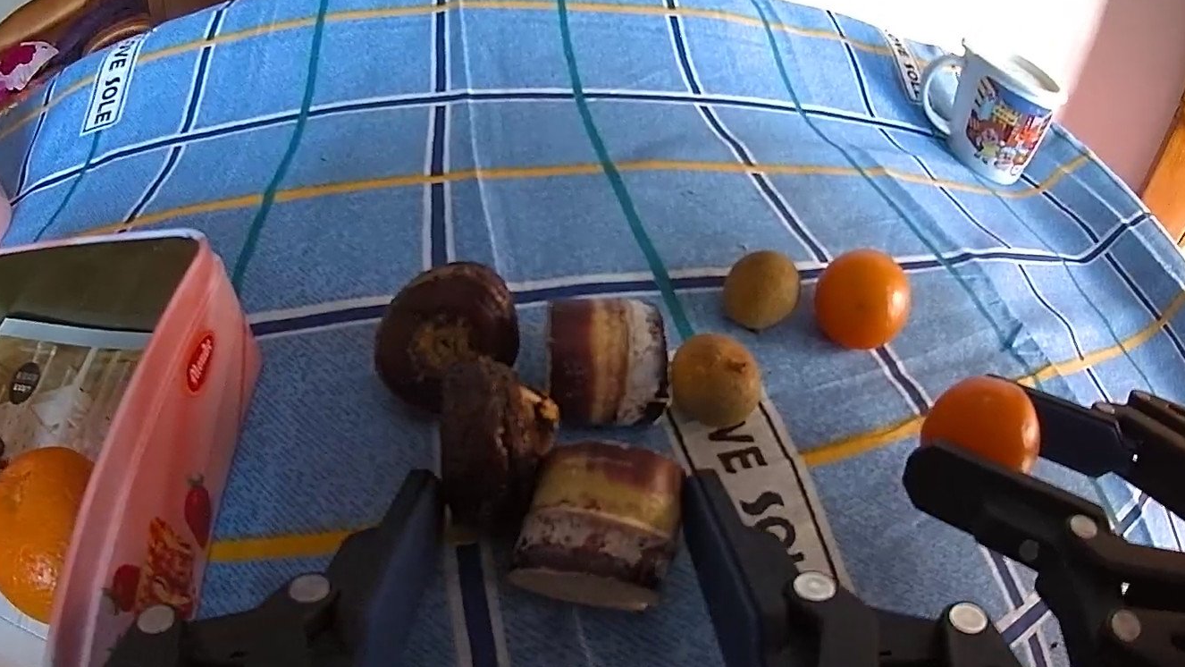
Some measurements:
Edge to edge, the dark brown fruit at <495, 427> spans 1 inch.
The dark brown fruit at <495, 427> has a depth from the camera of 4 inches.
